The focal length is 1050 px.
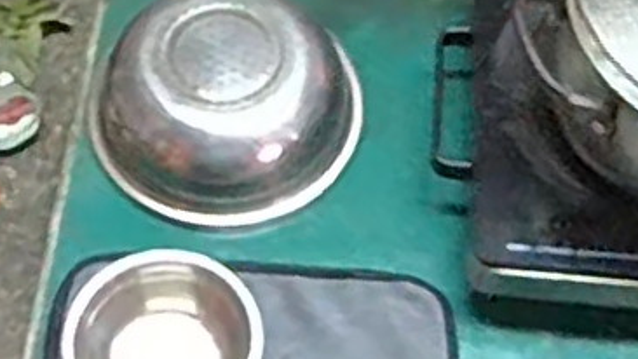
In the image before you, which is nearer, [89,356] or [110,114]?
[89,356]

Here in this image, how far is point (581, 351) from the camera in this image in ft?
2.51

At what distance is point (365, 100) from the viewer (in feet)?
2.86

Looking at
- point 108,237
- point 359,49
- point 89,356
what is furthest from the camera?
point 359,49

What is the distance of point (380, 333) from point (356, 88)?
8.08 inches

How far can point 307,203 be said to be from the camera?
82.7 centimetres

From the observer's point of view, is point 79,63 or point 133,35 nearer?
point 133,35

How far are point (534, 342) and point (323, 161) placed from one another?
212mm

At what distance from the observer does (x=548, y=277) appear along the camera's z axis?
2.406ft

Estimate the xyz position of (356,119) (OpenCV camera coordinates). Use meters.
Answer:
(0.030, -0.048, 0.839)

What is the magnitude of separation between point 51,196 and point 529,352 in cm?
38.8

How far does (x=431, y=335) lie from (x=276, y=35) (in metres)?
0.25

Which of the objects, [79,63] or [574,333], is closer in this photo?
[574,333]

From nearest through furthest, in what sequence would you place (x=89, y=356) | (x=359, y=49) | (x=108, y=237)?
(x=89, y=356), (x=108, y=237), (x=359, y=49)

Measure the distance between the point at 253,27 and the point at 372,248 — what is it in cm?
19.2

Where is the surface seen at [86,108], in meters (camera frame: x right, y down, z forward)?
(-0.193, -0.059, 0.863)

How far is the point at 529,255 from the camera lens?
727 millimetres

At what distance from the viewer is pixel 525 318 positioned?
2.476ft

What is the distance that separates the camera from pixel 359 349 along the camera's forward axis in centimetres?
75.3

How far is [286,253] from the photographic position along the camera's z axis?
80.9 centimetres

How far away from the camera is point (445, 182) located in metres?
0.83

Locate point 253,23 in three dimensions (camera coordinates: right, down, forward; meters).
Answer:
(-0.050, -0.119, 0.804)

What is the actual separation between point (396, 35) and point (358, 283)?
238mm
